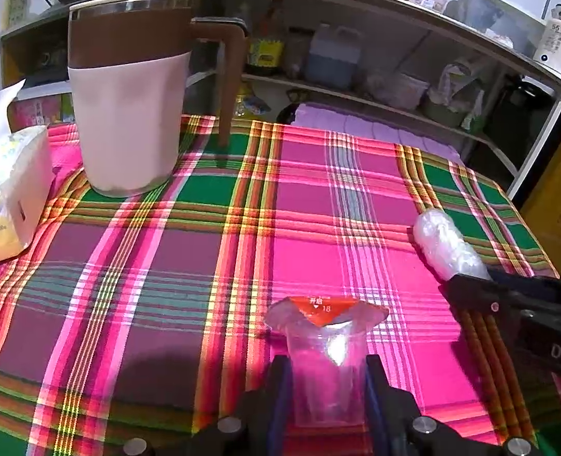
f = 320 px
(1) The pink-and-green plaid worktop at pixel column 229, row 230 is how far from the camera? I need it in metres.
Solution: 0.191 metres
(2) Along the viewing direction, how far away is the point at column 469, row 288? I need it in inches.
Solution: 5.9 inches
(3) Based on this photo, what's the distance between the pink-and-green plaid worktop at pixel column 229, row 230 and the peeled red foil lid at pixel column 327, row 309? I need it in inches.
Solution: 4.1 inches
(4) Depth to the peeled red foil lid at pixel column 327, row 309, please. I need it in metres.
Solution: 0.102 metres
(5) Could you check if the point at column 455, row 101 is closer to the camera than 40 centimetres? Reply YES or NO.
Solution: NO
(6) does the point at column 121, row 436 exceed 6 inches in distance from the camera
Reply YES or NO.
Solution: NO
